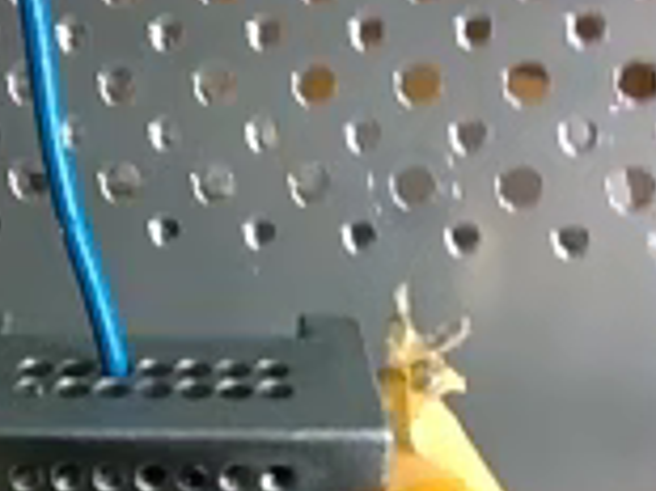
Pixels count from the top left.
depth order the surface at 425,268 vs the surface at 298,450 - farther	the surface at 425,268
nearest pick (the surface at 27,429, the surface at 522,340)	the surface at 27,429
measured depth of the surface at 332,230	26 centimetres
the surface at 565,82 distance from viewpoint	25 centimetres
